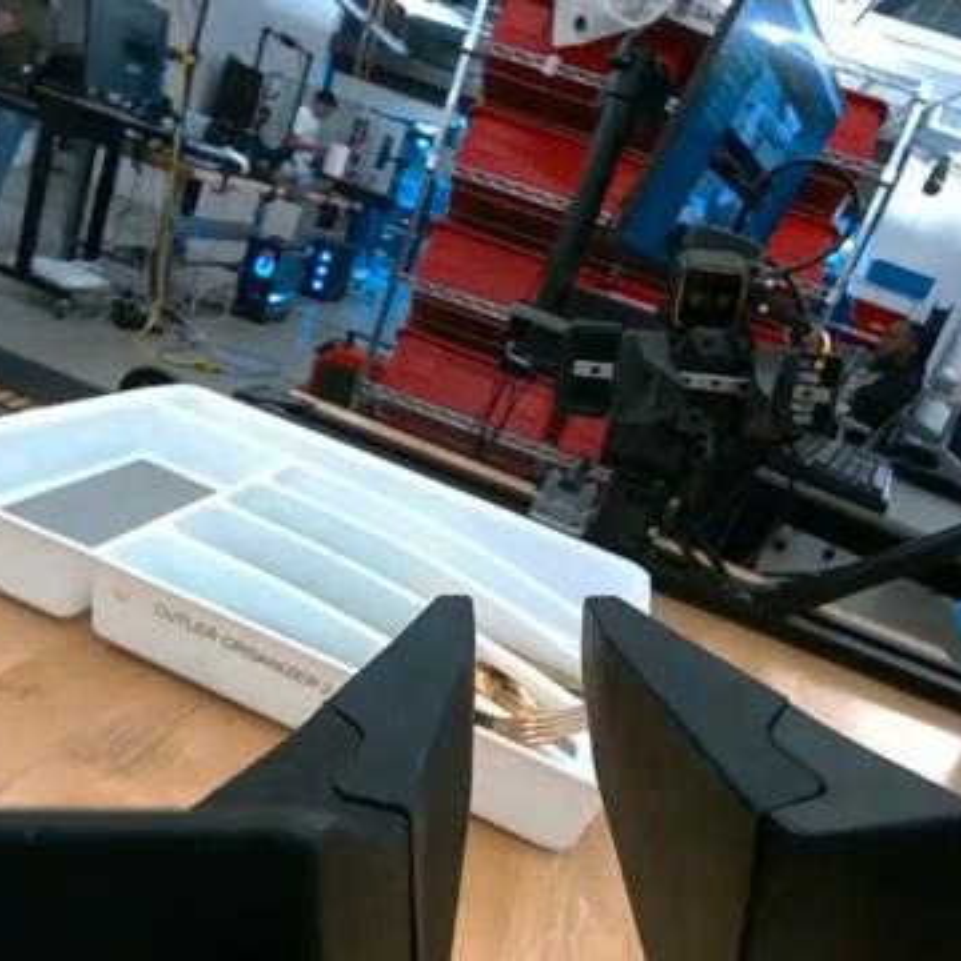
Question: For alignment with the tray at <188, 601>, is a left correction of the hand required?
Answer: Yes.

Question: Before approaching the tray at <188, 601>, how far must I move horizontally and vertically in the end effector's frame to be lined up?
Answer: Left by 13.1 cm / down by 12.3 cm.

